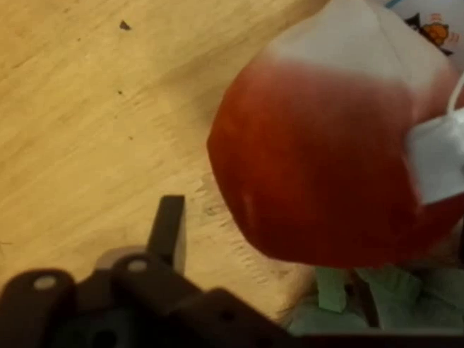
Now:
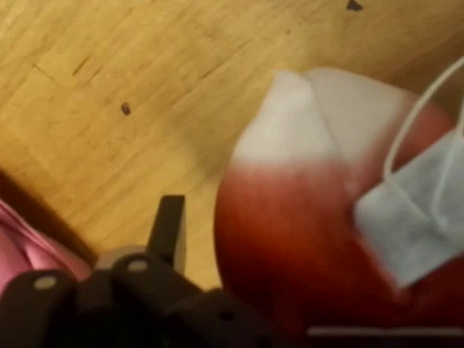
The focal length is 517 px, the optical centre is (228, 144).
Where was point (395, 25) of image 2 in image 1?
[154, 45]
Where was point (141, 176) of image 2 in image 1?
out of view
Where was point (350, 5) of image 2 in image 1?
[122, 25]
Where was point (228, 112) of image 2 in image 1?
[36, 97]
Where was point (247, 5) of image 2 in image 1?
[47, 13]
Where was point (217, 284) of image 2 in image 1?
[35, 235]
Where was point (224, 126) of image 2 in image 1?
[34, 108]
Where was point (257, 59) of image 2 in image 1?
[57, 57]
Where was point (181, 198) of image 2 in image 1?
on the gripper
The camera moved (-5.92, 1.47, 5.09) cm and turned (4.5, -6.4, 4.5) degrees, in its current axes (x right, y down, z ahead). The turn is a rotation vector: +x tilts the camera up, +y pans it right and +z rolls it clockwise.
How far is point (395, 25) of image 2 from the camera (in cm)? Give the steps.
Same point in image 1: (154, 45)
Lens distortion: small
With the camera's turn undone = (154, 45) rotated by (-4.5, 6.4, -4.5) degrees = (207, 91)
Shift in x = 207 - 395 = -188 px
Pixels from centre = 207 - 228 = -21 px
Depth = (focal length * move right - pixels from centre * move ahead) / shift = (517 * (-5.92) - (-21) * 5.09) / (-188) = (-3060.64 - (-106.89)) / (-188) = -2953.75 / (-188) = 15.7 cm
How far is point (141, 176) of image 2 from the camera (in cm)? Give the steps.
Same point in image 1: out of view, so can't triangulate
Depth by eye: about 21.0 cm
